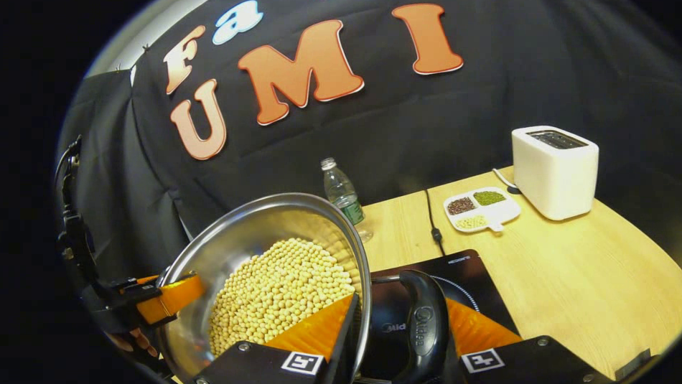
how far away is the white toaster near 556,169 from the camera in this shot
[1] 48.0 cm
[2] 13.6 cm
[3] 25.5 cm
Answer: 3
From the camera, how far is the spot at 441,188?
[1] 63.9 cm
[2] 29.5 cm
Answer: 1
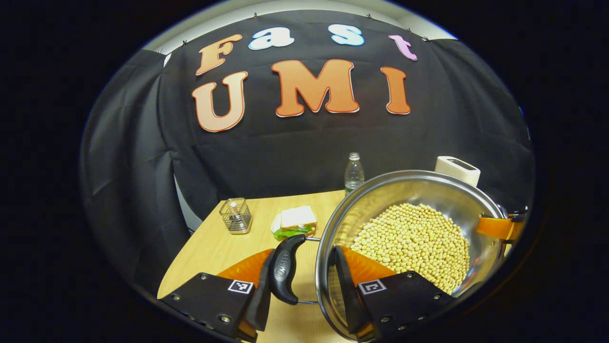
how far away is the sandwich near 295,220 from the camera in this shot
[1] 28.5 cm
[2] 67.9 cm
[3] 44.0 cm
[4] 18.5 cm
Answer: 3
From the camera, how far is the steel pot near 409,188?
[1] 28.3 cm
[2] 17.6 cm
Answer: 2
